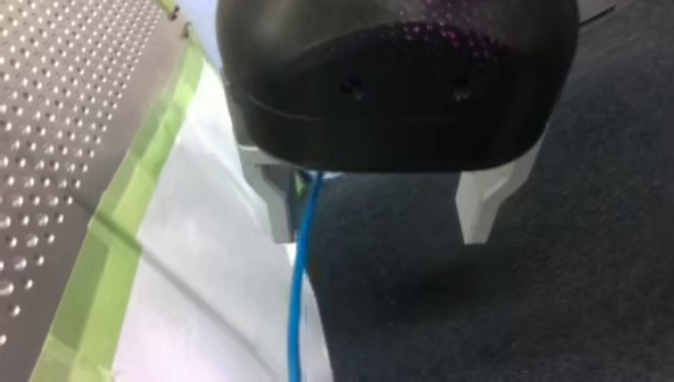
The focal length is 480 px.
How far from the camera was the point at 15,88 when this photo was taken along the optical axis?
35.4 cm

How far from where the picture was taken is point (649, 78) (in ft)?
2.283

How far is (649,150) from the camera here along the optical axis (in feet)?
2.161

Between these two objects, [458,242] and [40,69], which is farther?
[458,242]

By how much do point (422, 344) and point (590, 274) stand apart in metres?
0.236

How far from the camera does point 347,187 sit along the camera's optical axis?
2.789 ft

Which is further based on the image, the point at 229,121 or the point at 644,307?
the point at 229,121

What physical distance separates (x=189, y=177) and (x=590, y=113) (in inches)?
22.42

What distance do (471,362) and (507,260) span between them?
0.148m

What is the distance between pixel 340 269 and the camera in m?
0.764

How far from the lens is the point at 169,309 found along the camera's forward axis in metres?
0.407

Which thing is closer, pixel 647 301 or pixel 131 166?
pixel 131 166

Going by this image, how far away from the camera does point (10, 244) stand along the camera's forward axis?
296 millimetres

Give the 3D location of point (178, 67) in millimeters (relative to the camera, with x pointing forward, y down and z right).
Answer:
(635, -181, -214)

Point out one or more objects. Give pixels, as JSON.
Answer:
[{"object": "cable", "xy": [298, 303]}]

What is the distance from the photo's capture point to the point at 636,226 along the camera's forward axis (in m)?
0.615

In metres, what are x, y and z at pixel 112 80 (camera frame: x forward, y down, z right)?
(0.476, -0.123, -0.226)

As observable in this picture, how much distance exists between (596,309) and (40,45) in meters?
0.636
